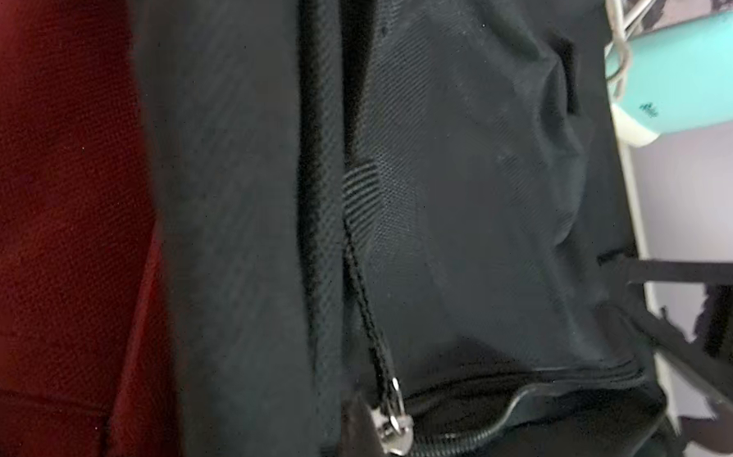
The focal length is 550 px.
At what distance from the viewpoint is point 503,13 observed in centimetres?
19.5

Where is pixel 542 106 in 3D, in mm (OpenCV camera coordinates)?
(73, -50, 242)

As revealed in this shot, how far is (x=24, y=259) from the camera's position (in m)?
0.104

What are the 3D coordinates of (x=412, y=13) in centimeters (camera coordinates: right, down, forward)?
(1.3, -5.7, 15.2)

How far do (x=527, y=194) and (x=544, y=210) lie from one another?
1.8cm

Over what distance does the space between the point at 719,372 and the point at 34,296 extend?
0.995 feet

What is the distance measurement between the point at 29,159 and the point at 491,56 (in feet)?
0.507

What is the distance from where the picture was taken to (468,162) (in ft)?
0.610

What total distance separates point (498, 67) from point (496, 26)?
0.58 inches

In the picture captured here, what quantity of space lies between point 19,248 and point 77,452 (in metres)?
0.041

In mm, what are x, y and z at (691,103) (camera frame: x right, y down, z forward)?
(336, -129, 622)

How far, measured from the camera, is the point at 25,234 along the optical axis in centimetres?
10.4

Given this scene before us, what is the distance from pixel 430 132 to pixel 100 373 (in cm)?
10.6

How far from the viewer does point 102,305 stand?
116mm

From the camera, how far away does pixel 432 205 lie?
0.547ft

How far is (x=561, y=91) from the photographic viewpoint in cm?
25.1

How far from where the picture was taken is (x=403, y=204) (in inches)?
6.06

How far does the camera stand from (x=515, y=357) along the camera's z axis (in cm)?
20.3
